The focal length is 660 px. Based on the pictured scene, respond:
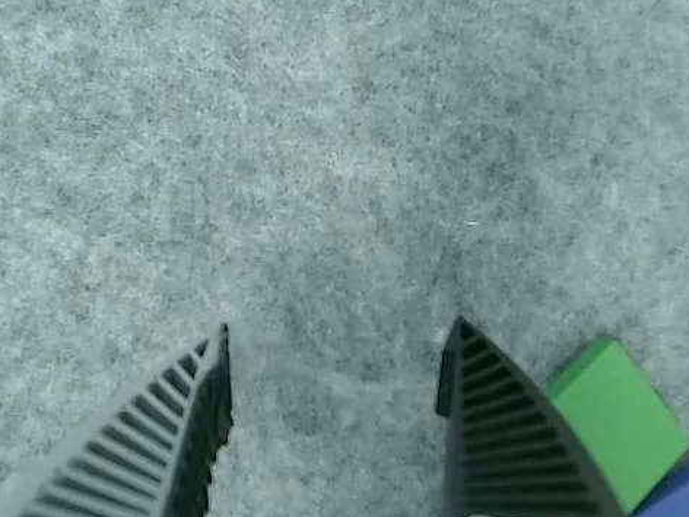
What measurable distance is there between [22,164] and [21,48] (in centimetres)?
2.9

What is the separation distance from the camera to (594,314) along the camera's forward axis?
0.614ft

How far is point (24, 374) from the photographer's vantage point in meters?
0.15

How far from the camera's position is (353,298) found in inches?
6.76

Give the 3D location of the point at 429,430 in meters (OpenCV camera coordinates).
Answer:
(0.022, 0.045, 0.173)

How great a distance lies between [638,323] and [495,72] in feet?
0.26

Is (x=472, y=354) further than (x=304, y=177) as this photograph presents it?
No

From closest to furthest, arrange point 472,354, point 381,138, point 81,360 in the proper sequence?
point 472,354, point 81,360, point 381,138

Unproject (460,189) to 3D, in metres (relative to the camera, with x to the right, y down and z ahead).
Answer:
(0.031, -0.019, 0.182)

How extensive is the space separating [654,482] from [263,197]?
0.407ft

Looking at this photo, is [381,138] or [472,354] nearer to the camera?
[472,354]

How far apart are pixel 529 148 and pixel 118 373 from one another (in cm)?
12.5

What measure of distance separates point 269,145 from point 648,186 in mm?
109

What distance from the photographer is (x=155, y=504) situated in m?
0.08

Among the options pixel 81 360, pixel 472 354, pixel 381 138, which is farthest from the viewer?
pixel 381 138

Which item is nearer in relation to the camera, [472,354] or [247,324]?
[472,354]

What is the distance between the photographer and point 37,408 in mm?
153

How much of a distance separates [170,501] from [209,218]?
9.0 cm

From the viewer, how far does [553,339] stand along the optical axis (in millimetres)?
183

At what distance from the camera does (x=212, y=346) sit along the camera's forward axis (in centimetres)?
12.0

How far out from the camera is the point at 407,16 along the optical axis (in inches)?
7.26

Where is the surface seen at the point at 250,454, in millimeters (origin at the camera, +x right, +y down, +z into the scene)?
(-24, 49, 163)

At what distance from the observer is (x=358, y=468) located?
0.17m
